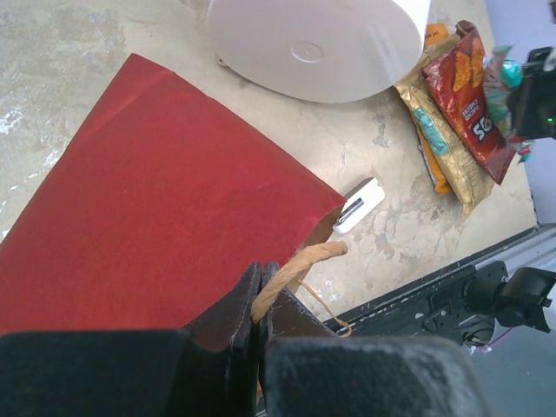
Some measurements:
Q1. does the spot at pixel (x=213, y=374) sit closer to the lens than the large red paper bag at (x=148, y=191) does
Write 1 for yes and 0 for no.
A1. 1

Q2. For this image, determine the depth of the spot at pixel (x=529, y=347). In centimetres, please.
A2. Around 67.2 cm.

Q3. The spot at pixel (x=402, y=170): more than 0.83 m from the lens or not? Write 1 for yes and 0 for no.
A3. 0

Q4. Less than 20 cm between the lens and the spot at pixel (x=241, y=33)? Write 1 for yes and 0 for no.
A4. 0

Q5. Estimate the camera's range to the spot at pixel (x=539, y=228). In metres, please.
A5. It's about 0.723 m away.

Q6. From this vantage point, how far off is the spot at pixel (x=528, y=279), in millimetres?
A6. The spot at pixel (x=528, y=279) sits about 506 mm away.

